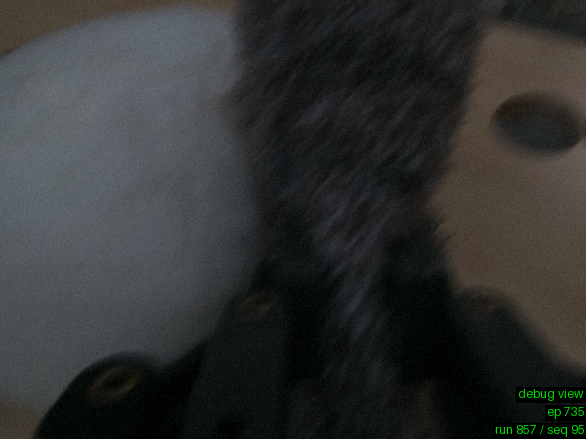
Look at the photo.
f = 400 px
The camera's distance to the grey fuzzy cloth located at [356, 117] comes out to 8.2 cm.
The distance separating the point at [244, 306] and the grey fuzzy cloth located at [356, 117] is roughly 4.4 cm.
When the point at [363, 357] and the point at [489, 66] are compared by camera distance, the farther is the point at [489, 66].
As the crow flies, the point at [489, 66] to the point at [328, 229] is 24.2 cm.
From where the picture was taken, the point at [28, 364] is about 11.3 cm away.
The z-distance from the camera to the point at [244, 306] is 7.2 cm.
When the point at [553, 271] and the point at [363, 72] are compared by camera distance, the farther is the point at [553, 271].
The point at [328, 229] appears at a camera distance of 8.3 cm.
